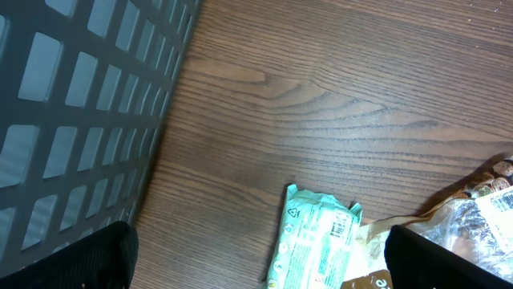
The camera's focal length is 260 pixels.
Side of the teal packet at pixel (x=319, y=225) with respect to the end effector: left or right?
right

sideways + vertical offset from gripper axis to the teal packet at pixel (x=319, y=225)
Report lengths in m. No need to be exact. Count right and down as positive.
0.06, 0.11

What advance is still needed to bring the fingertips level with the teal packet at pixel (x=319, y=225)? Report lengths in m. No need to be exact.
0.13

